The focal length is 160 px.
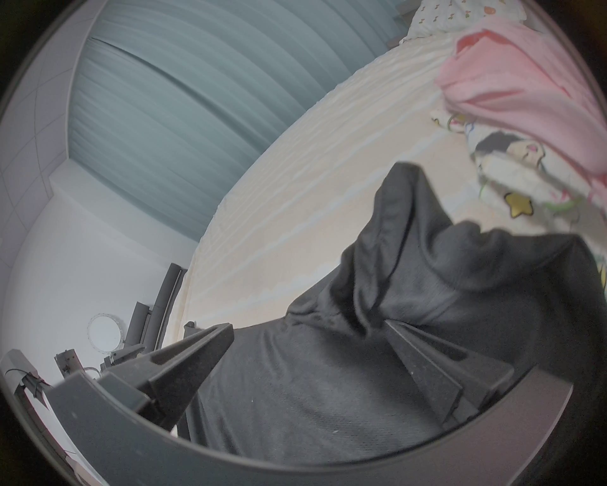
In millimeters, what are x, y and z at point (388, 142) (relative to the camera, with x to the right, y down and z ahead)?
(103, -122, 164)

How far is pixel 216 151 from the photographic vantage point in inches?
47.18

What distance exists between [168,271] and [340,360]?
8.002 feet

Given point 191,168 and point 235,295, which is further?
point 191,168

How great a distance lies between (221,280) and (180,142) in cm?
152.9

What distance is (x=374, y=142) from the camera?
0.604 ft

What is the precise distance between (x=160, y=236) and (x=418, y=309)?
2.604m

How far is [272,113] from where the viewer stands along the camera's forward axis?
992 millimetres

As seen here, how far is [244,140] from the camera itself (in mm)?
1146

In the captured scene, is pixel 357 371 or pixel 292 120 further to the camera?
pixel 292 120

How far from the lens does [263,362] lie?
0.433ft

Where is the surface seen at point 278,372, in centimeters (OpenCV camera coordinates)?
(-2.1, 10.8, 11.6)

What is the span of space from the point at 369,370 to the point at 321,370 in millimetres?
34

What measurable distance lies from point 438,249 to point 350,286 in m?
0.059

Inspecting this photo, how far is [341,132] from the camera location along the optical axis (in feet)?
0.891

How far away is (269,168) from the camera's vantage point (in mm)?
533

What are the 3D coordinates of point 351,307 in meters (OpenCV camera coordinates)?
(0.032, 0.043, 0.103)

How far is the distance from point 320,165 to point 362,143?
0.080 metres

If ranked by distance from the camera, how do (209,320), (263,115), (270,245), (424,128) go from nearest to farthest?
1. (424,128)
2. (270,245)
3. (209,320)
4. (263,115)

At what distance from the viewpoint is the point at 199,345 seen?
0.058 m

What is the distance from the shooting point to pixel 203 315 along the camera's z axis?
1.049ft

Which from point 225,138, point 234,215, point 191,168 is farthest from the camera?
point 191,168

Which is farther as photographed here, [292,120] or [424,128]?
[292,120]
